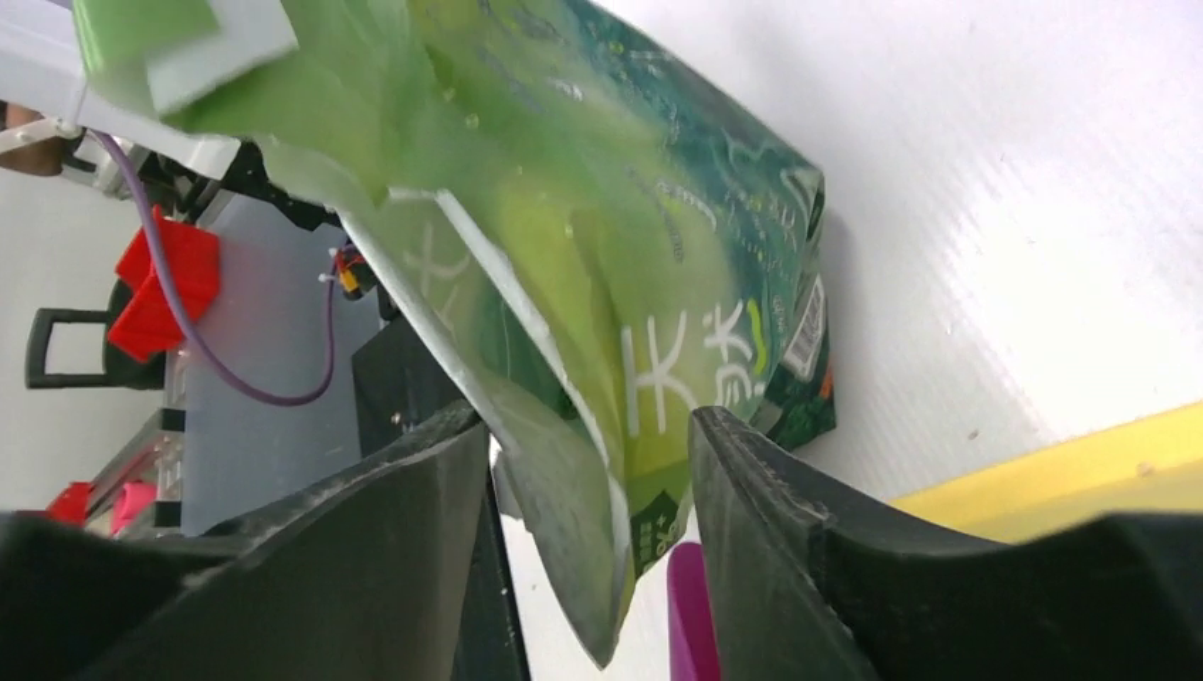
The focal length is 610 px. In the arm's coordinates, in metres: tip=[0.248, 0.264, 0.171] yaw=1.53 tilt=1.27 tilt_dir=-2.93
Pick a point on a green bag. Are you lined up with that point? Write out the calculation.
Green bag: pixel (578, 209)
Spot straight below the gripper: (586, 412)
Offset right in the image ~ 0.003 m
Offset up in the image ~ 0.051 m
Image right, in the arm's axes = (cos(yaw), sin(yaw)) = (cos(1.53), sin(1.53)) = (0.041, 0.999)
Image up, in the arm's axes = (-sin(yaw), cos(yaw)) = (-0.999, 0.041)
Move = offset right * image right + offset up * image up = 0.003 * (0.041, 0.999) + 0.051 * (-0.999, 0.041) = (-0.051, 0.005) m
Goal = tip + move = (0.248, 0.264) + (-0.051, 0.005) = (0.197, 0.269) m
Distance to move = sqrt((-0.051)**2 + 0.005**2) = 0.051 m
Lined up (within 0.02 m)? 0.051 >= 0.02, so no
